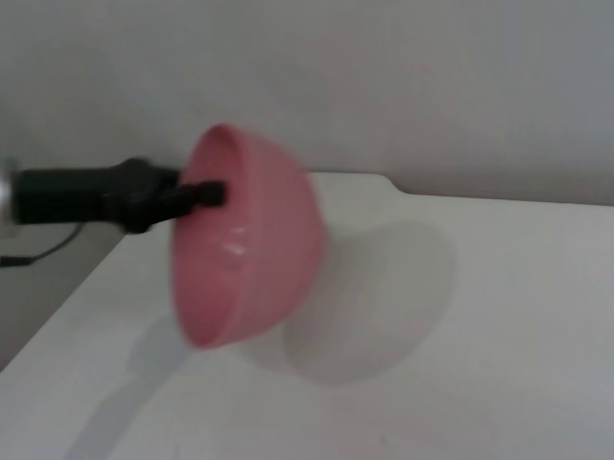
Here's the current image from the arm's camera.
Question: If I'm looking through this camera, how far away is point (505, 26)?
Answer: 372 mm.

Question: Determine whether point (480, 324) or point (332, 268) is closer to the camera.
Answer: Point (480, 324).

Question: Which object has the greater depth, point (358, 266) or point (108, 381)?
Answer: Point (108, 381).

Question: Where along the depth axis is point (299, 382), counting from the camera?
Answer: 425 mm.

